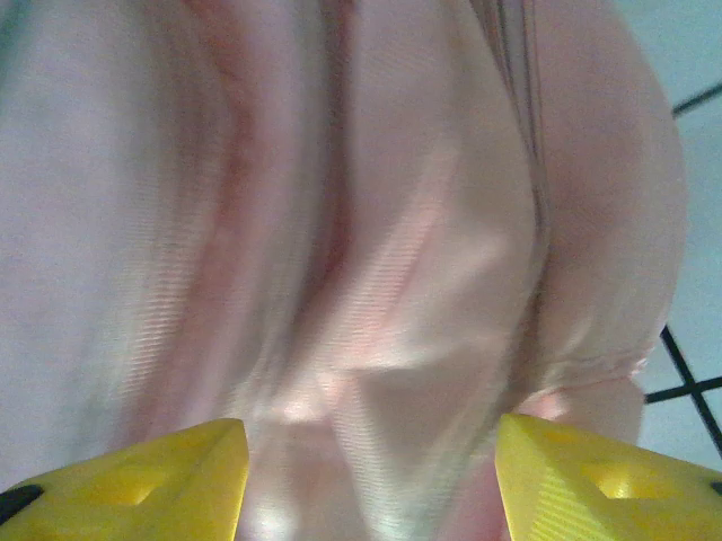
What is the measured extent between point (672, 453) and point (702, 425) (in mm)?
16

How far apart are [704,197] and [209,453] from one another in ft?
0.622

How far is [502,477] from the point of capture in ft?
0.292

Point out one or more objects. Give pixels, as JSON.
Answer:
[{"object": "pink fabric", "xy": [372, 282]}]

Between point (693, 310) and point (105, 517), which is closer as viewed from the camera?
point (105, 517)

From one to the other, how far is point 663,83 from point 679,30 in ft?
0.064

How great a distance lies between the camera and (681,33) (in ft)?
0.553

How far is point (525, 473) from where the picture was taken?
0.078 meters

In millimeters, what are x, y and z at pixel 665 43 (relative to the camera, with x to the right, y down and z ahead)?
(118, -90, 171)

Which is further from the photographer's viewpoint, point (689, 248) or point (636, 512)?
point (689, 248)

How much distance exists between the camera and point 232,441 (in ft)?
0.284

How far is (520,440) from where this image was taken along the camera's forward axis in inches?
3.14

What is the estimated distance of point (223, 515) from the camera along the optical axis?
82mm

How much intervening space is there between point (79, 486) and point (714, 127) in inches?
8.57

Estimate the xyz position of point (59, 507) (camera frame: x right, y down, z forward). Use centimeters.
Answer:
(-4.1, 3.2, 6.0)

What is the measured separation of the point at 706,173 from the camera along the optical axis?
0.544ft

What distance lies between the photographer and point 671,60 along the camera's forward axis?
0.559 ft
